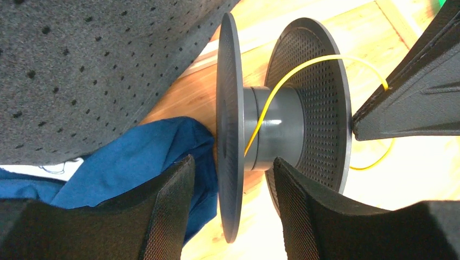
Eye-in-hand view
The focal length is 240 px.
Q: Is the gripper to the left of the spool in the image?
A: yes
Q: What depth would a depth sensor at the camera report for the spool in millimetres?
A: 187 mm
